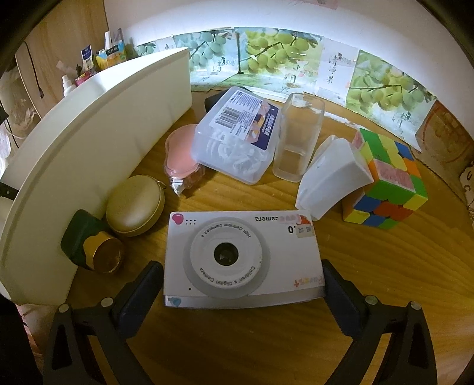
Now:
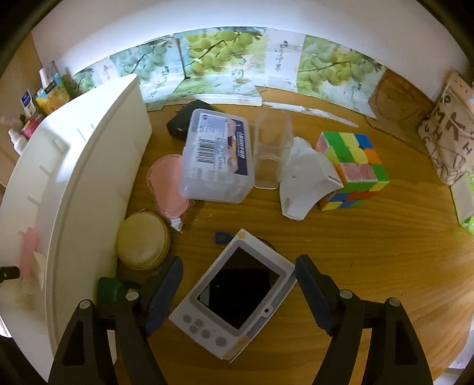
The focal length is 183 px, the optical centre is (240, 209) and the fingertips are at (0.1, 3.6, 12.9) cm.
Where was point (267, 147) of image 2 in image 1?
[296, 135]
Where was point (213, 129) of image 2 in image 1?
[244, 103]
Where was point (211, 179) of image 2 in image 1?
[225, 143]
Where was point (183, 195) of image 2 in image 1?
[194, 158]
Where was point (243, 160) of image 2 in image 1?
[266, 136]
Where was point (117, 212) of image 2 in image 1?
[128, 160]
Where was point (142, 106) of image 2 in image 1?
[187, 79]
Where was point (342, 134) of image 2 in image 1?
[381, 136]
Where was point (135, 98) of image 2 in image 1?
[180, 67]
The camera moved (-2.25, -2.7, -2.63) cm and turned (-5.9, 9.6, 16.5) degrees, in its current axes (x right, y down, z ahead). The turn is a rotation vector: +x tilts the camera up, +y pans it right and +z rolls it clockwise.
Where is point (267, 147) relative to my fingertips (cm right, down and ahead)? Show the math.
Same point in image 1: (296, 135)
Lens distortion: too large to triangulate
Depth: about 13.9 cm
Right of the camera: about 2.2 cm
Down from the camera: about -4.9 cm
Offset = (right, down, depth) - fingertips = (2.2, -4.9, 13.9) - (0.1, 3.6, 12.9) = (2.1, -8.5, 1.0) cm
Is that point where the fingertips would close? no
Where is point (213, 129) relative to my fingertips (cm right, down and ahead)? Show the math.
Same point in image 1: (244, 103)
Lens distortion: too large to triangulate
Depth: about 15.4 cm
Right of the camera: about -2.4 cm
Down from the camera: about -7.3 cm
Offset = (right, down, depth) - fingertips = (-2.4, -7.3, 15.4) - (0.1, 3.6, 12.9) = (-2.5, -10.9, 2.5) cm
Is that point where the fingertips would close? no
